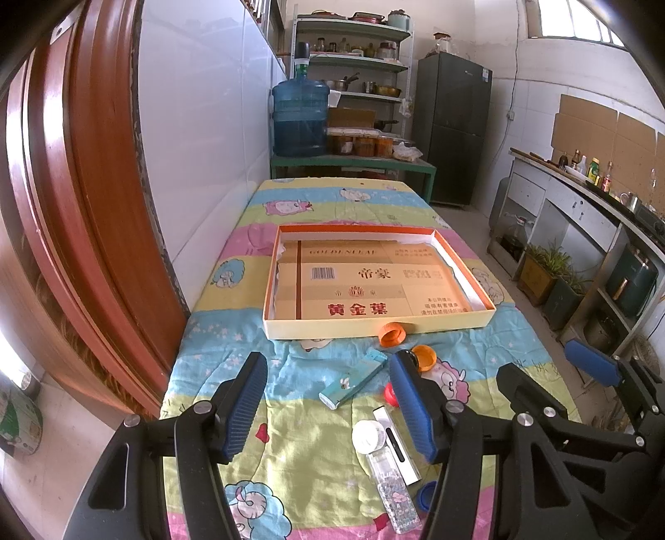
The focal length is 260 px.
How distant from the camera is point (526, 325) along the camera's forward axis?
1.017ft

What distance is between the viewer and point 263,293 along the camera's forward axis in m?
0.346

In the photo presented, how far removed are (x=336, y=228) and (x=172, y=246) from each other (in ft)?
0.914

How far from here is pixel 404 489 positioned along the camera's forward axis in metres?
0.149

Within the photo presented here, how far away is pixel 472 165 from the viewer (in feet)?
6.180

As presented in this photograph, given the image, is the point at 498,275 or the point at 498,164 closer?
the point at 498,275

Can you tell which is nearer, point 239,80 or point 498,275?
point 239,80

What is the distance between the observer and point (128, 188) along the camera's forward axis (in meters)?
0.167

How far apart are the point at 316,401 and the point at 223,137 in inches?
18.79

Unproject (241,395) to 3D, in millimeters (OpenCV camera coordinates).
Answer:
(-32, 39, 85)

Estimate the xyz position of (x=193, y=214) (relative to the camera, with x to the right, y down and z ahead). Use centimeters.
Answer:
(-19.2, -10.8, 31.5)

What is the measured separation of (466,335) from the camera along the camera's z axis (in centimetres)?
29.6

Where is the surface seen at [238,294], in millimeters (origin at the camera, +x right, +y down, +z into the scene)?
(-126, 5, 341)

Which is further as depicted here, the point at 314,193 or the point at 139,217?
the point at 314,193

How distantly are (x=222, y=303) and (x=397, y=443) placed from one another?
0.272 m

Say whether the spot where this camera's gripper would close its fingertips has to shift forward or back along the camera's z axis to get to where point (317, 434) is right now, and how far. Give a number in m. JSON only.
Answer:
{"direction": "forward", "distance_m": 0.073}

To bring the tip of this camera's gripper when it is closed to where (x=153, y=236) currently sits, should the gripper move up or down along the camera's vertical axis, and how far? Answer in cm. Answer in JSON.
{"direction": "up", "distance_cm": 9.2}

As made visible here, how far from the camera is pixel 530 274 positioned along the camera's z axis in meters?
1.110

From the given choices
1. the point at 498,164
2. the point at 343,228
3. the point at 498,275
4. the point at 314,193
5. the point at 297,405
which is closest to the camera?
the point at 297,405

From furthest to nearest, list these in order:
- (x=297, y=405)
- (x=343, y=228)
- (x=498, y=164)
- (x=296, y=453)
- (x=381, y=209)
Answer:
(x=498, y=164), (x=381, y=209), (x=343, y=228), (x=297, y=405), (x=296, y=453)

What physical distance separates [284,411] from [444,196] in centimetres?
239.5

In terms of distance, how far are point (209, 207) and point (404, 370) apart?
1.289ft

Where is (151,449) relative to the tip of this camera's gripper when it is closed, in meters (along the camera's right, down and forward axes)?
(-0.058, 0.018, -0.074)

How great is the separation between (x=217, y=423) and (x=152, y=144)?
272 mm

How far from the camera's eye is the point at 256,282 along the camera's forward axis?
36.3 centimetres

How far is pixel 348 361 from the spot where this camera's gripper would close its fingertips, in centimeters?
14.4

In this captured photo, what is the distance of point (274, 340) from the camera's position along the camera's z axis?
282 mm
